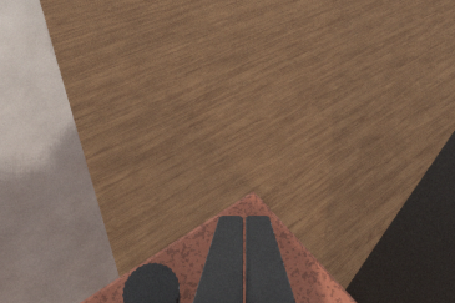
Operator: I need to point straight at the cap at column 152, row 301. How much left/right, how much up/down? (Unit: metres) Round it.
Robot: Left 0.03m, then down 0.02m
